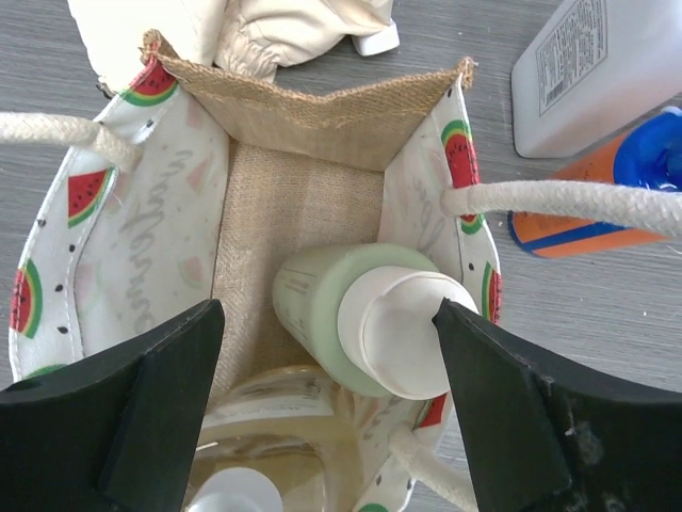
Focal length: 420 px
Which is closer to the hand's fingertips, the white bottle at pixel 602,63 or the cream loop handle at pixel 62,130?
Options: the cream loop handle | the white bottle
the cream loop handle
